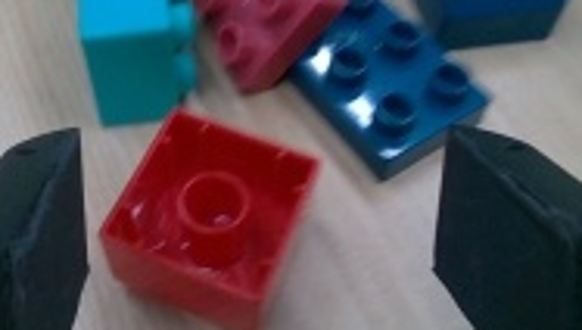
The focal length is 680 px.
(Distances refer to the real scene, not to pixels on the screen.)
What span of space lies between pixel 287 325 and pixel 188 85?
0.06m

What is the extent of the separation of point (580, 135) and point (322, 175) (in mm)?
63

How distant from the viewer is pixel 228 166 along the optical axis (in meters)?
0.14

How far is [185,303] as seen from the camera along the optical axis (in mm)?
131

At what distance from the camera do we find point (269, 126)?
163 mm

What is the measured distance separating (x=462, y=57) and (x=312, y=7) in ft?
0.17

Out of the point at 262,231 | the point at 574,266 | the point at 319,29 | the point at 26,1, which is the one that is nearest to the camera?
the point at 574,266

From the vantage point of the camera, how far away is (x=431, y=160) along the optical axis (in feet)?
0.53

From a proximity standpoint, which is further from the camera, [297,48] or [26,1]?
[26,1]

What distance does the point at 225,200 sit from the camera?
131 millimetres

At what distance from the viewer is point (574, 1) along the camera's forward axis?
19.3 centimetres

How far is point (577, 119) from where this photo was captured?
0.17m

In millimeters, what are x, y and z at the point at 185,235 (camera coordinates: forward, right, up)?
(125, -20, -13)

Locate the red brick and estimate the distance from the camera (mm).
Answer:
(210, 219), 132 mm

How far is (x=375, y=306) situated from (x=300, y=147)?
0.04m

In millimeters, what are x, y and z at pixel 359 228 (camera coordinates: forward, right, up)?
(150, 14, -14)

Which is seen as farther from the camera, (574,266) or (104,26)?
(104,26)

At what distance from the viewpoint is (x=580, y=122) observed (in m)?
0.17
